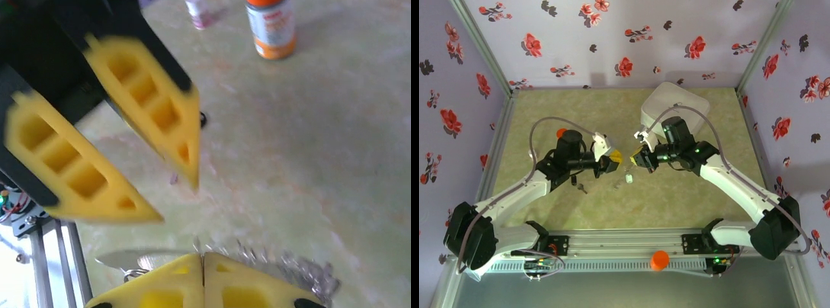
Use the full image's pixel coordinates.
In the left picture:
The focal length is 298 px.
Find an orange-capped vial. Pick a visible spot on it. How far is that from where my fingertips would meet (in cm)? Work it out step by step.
Where the fingertips would meet: at (203, 268), depth ≈ 9.3 cm
Orange-capped vial: at (271, 15), depth ≈ 34.2 cm
Forward = object depth − fingertip depth = 34.2 − 9.3 = 24.9 cm
Right of the fingertips ≈ 8.5 cm
Down from the fingertips ≈ -19.6 cm
Total distance = √(forward² + right² + down²) = √(24.9² + 8.5² + (-19.6)²) = 32.8 cm
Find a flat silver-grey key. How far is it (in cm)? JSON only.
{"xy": [132, 258], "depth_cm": 34.0}
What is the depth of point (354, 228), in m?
0.279
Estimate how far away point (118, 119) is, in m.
0.457
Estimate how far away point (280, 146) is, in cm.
34.5
